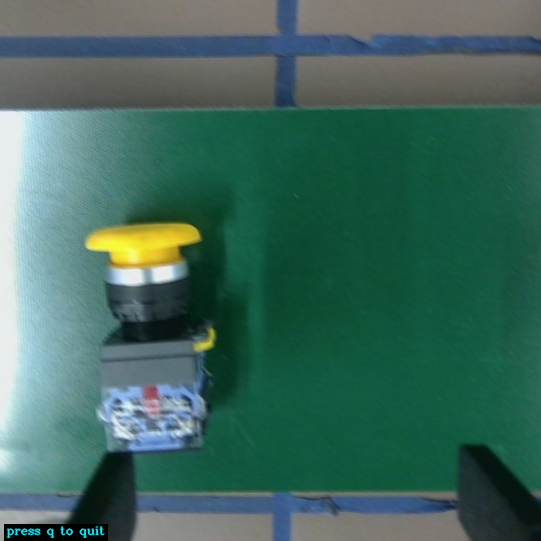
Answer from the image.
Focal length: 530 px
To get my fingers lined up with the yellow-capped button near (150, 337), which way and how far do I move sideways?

4.6 cm left

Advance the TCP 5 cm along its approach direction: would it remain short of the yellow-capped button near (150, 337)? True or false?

False

